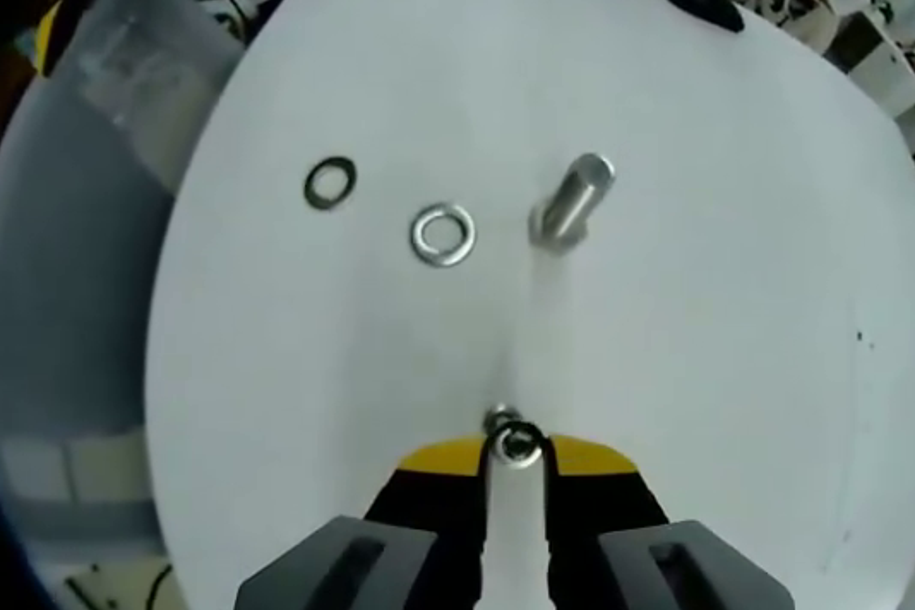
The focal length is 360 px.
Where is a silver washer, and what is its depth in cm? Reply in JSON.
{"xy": [453, 211], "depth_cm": 19.4}
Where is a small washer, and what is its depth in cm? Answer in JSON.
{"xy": [324, 203], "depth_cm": 18.7}
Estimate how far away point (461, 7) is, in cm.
24.3
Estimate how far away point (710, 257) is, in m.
0.210
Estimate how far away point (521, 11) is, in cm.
25.0
